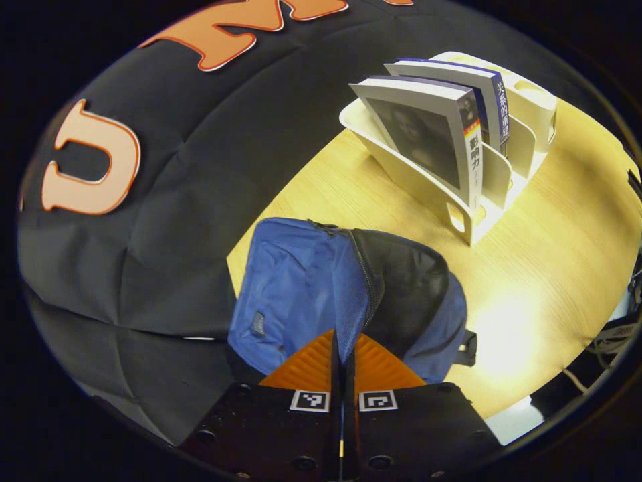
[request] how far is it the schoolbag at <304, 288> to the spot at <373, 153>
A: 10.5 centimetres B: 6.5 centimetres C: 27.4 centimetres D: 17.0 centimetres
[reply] C
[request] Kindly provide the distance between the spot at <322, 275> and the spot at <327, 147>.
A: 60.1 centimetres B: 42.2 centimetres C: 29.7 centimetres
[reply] B
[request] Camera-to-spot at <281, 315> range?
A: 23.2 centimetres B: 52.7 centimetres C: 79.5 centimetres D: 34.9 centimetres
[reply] D
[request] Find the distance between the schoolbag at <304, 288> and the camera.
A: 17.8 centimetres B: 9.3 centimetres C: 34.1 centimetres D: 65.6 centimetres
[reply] C
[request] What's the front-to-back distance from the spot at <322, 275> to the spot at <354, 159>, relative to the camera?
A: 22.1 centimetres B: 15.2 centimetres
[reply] B
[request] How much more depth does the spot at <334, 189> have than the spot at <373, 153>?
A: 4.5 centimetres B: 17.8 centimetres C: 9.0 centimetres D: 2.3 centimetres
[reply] B
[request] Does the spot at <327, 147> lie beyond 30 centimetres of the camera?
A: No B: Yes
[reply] B
